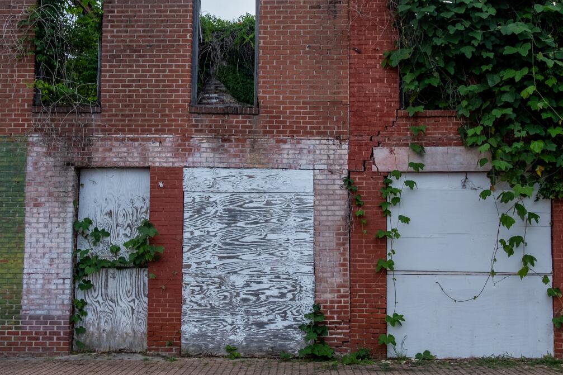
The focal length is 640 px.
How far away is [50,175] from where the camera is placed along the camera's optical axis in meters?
9.32

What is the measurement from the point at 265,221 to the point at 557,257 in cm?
417

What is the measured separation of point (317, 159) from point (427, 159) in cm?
158

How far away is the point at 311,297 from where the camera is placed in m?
9.19

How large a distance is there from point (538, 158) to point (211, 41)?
17.6 ft

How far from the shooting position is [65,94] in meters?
9.45

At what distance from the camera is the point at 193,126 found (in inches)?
369

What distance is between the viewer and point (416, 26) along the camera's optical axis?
29.9ft

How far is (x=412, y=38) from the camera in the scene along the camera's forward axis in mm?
9269

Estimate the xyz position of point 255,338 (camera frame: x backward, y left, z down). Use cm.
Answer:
(-917, 37, 215)

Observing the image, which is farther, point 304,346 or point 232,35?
point 232,35

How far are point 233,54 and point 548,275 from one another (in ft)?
19.4

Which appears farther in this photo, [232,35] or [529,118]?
[232,35]

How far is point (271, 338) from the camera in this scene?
361 inches

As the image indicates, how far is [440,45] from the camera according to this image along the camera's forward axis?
9.07m

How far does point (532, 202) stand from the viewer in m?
9.22

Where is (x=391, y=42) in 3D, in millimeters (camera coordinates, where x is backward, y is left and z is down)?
(-9421, -1617, -2137)

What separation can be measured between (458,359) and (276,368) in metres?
2.63

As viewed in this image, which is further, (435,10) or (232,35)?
(232,35)

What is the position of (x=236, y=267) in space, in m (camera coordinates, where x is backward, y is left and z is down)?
(-9.24, 0.64, 1.15)

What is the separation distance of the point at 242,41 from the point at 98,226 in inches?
155
